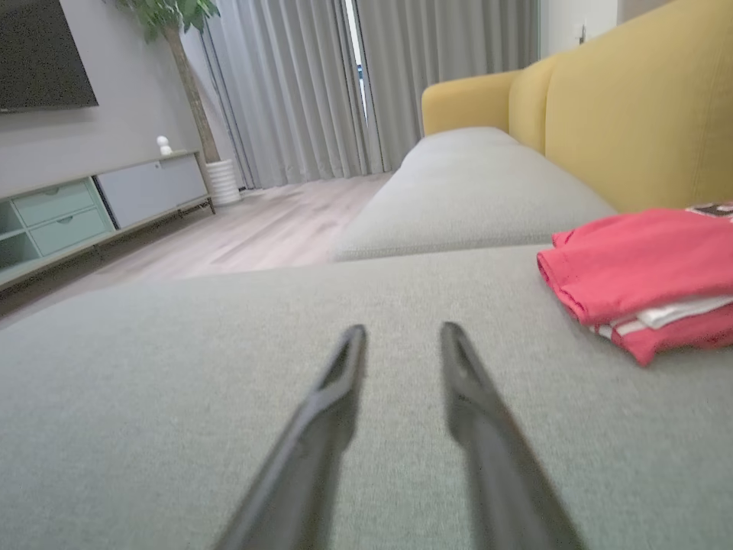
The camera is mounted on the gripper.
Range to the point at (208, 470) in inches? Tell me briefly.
I'd say 8.9 inches.

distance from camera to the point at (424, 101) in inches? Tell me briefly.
It's roughly 107.5 inches from the lens.

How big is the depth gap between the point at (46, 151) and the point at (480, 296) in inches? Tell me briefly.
Approximately 76.5 inches.

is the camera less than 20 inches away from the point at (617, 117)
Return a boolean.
False

